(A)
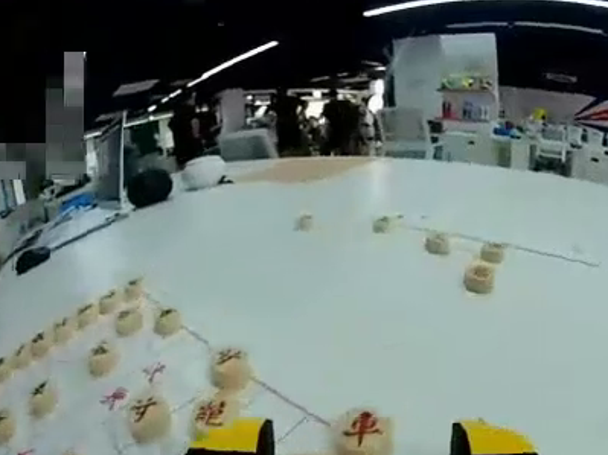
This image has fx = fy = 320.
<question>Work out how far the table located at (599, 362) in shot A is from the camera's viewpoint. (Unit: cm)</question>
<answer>Roughly 12.0 cm.</answer>
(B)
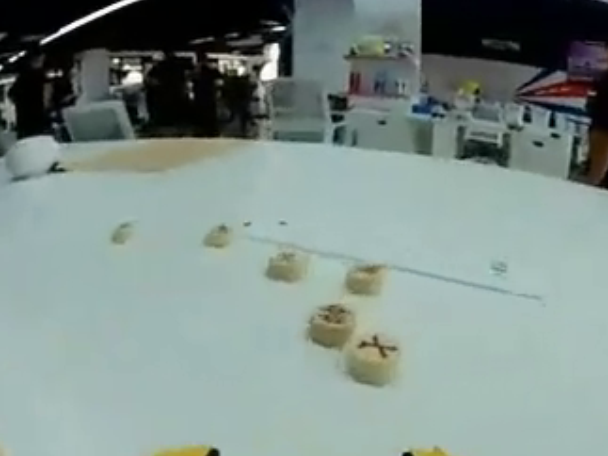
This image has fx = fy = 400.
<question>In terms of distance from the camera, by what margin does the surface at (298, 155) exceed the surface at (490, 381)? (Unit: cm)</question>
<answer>Roughly 62.2 cm.</answer>
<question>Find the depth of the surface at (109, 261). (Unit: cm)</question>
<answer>Roughly 31.2 cm.</answer>
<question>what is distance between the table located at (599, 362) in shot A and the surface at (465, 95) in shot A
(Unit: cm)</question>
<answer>Roughly 394.4 cm.</answer>
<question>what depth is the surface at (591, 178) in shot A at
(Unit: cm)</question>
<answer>Roughly 188.2 cm.</answer>
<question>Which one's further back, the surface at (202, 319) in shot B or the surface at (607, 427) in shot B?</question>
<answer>The surface at (202, 319) in shot B.</answer>
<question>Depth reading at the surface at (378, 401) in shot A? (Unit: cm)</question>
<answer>Roughly 14.4 cm.</answer>
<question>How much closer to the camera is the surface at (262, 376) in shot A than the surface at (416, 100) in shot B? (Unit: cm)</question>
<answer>342.8 cm.</answer>
